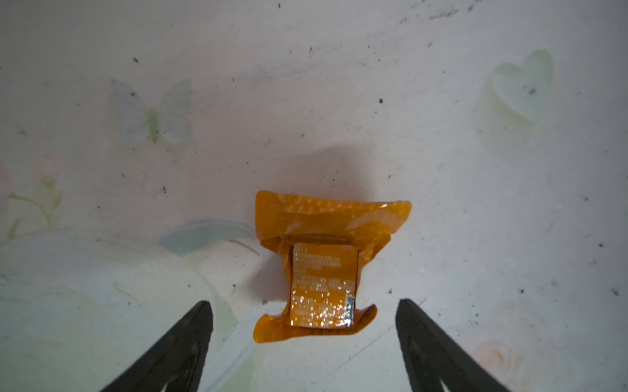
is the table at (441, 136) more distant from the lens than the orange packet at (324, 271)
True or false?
true
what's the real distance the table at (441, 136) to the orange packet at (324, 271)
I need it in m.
0.095
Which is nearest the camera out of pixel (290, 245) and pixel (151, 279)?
pixel (290, 245)
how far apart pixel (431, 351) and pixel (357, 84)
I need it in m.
0.114
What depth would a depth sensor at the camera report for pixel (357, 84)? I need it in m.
0.119
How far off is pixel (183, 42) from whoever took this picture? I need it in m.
0.114
